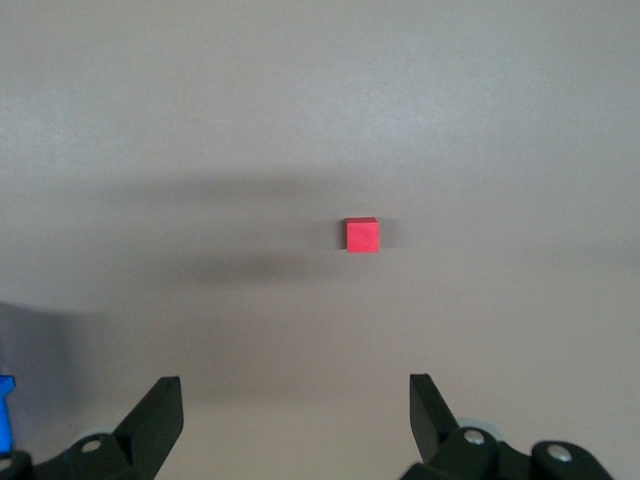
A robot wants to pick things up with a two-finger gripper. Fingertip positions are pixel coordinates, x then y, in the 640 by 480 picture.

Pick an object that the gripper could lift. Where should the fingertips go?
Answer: [[337, 233], [384, 233]]

